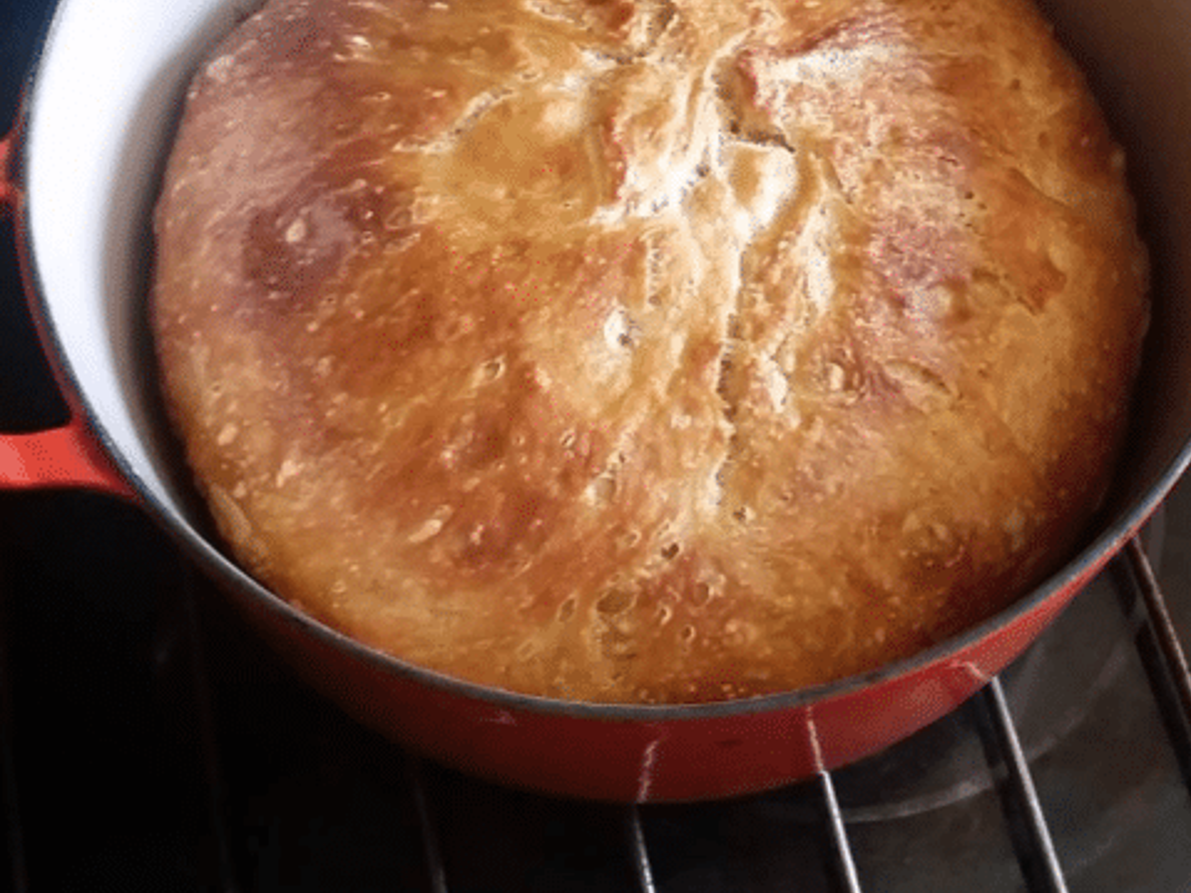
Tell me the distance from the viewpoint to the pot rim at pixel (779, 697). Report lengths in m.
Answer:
0.440
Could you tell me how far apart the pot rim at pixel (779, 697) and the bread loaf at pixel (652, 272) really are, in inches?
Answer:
4.5
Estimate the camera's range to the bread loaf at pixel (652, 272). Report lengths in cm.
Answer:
51.7
